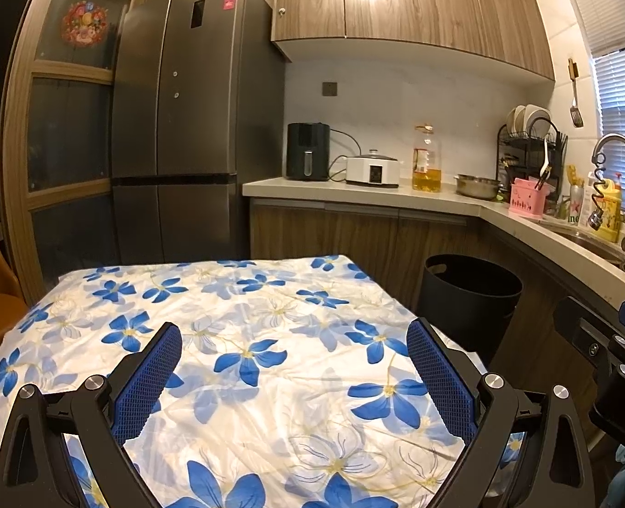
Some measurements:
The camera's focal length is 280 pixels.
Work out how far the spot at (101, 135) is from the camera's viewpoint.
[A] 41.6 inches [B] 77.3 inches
[A]
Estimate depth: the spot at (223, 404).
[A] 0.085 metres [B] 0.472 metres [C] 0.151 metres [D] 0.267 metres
[D]
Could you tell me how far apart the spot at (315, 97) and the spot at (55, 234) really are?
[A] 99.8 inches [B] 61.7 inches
[B]
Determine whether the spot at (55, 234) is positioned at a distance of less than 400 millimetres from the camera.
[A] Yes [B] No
[B]
